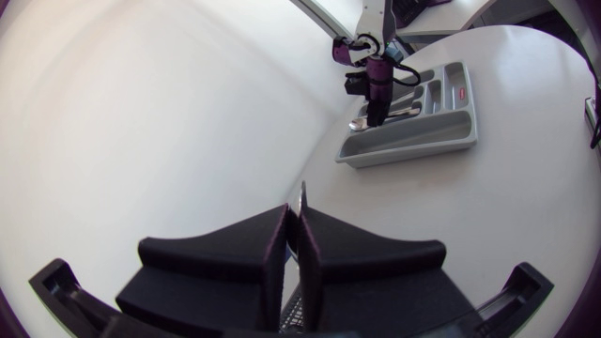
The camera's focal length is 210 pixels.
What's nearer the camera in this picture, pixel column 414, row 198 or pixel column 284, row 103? pixel column 414, row 198
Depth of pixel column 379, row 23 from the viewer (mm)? 284 millimetres
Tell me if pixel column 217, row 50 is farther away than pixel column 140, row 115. yes
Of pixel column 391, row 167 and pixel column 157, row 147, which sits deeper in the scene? pixel column 157, row 147
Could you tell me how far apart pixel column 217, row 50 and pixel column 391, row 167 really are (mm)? 740 millimetres
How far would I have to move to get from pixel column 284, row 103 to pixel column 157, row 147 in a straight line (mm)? 510 millimetres
